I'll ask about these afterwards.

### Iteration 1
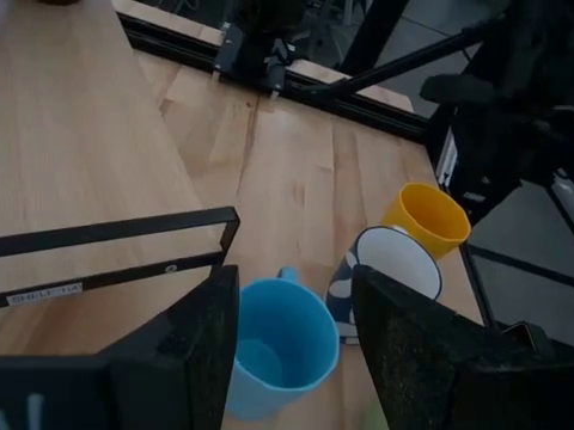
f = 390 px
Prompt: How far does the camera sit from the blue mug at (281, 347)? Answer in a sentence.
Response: By my estimate, the blue mug at (281, 347) is 0.350 metres from the camera.


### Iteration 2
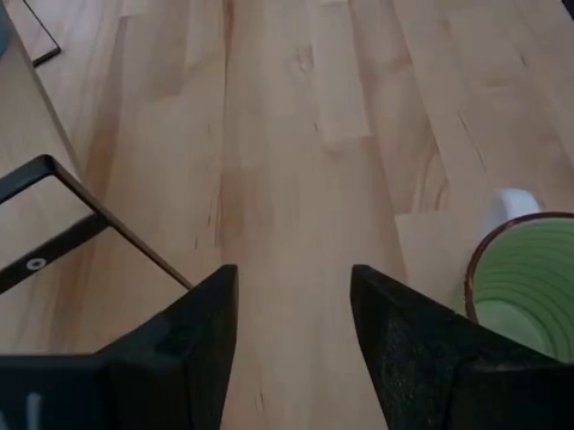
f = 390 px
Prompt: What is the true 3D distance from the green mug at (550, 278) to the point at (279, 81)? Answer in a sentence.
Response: The distance from the green mug at (550, 278) to the point at (279, 81) is 0.286 metres.


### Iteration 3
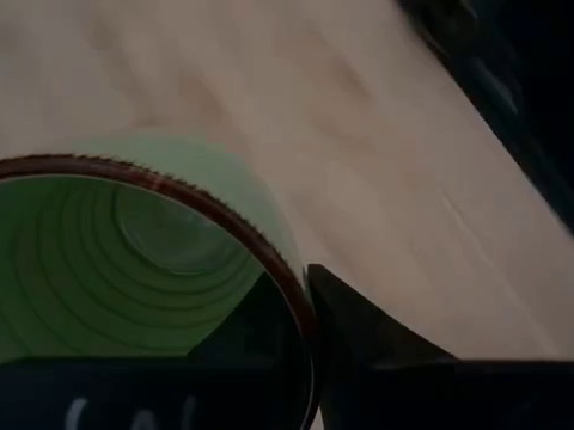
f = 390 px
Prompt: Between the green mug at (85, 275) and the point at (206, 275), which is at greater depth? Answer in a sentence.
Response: Comparing the point at (206, 275) and the green mug at (85, 275), the more distant object is the point at (206, 275).

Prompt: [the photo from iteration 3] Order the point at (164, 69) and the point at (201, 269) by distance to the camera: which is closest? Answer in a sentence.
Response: In the comparison between the point at (164, 69) and the point at (201, 269), the closer to the camera is the point at (201, 269).

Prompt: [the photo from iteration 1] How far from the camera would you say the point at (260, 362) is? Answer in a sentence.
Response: The camera's distance to the point at (260, 362) comes out to 0.352 metres.

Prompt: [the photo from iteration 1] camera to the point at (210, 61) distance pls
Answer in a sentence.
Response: Measured from the camera, the point at (210, 61) is 0.671 metres away.

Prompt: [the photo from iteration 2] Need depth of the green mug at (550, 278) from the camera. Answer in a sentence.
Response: The green mug at (550, 278) has a depth from the camera of 0.214 metres.

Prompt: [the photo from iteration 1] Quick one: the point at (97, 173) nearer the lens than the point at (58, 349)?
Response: Yep.

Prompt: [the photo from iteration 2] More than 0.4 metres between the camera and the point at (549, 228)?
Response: Nope.

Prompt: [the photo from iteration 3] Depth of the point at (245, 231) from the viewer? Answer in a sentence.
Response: The point at (245, 231) has a depth from the camera of 0.070 metres.

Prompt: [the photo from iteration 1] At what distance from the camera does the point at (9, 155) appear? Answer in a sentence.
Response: The camera is separated from the point at (9, 155) by 0.230 metres.

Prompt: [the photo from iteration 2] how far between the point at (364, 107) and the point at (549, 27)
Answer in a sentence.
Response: Measured in 3D, the distance from the point at (364, 107) to the point at (549, 27) is 0.197 metres.

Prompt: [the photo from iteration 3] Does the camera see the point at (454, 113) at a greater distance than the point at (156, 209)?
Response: Yep.

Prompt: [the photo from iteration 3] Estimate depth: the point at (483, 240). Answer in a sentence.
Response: By my estimate, the point at (483, 240) is 0.285 metres from the camera.

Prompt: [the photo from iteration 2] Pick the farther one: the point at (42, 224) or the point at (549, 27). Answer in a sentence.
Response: Depth comparison of the point at (42, 224) and the point at (549, 27): the farther is the point at (549, 27).

